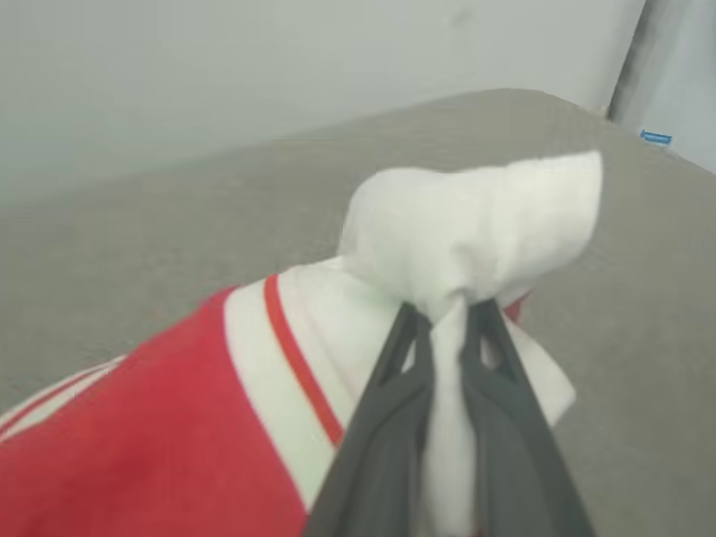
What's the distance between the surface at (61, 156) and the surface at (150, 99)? about 9.7 cm
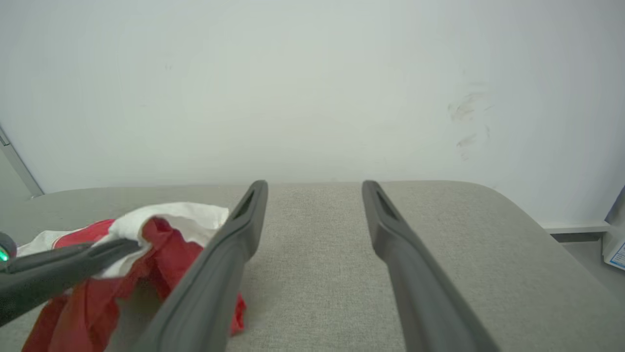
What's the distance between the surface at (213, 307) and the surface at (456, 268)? about 32.5 cm
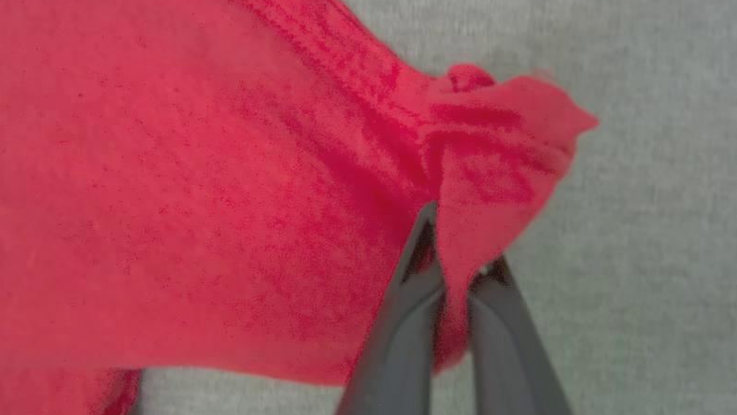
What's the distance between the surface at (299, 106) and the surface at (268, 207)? about 3.2 cm
